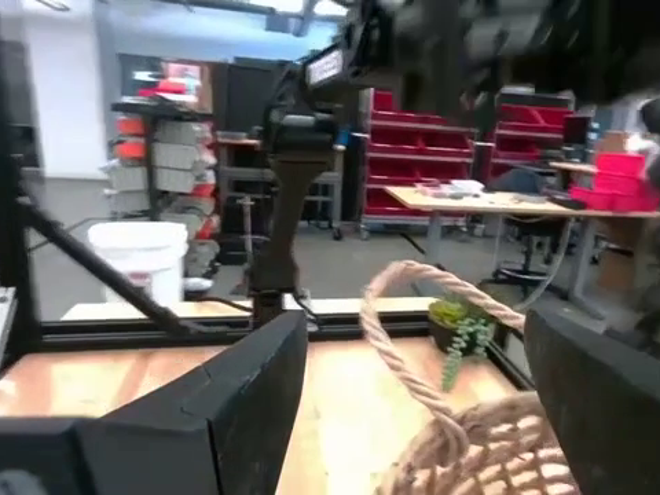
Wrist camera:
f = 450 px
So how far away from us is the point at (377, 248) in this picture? 405 cm
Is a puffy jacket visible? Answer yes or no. no
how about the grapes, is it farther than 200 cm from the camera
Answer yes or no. This photo doesn't show any grapes.
